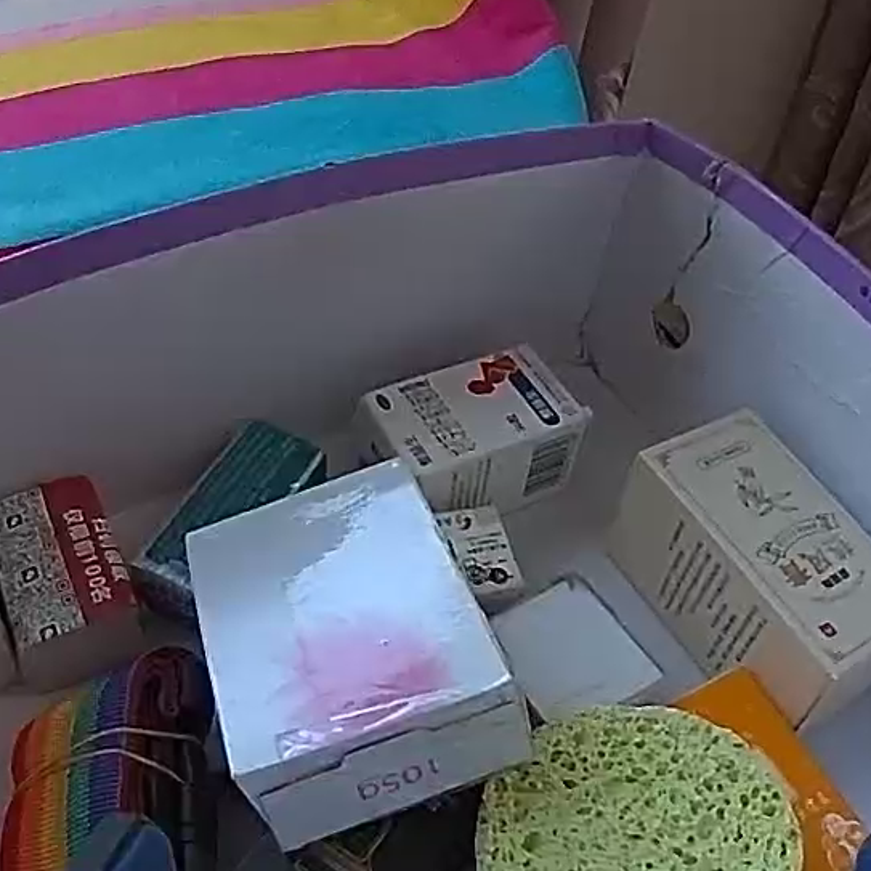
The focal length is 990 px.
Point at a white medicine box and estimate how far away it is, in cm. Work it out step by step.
Location: (369, 695)
Opposite edges: (215, 700), (479, 604)
Size in pixels = sqrt((479 - 215)**2 + (700 - 604)**2) = 281 px
Actual size ~ 6.1 cm
Depth = focal length * actual size / size in pixels = 990 * 6.1 / 281 = 21.5 cm
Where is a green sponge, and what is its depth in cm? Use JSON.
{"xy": [637, 854], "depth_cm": 20.6}
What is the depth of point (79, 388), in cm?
26.7
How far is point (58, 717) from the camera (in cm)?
22.3
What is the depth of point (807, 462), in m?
0.322
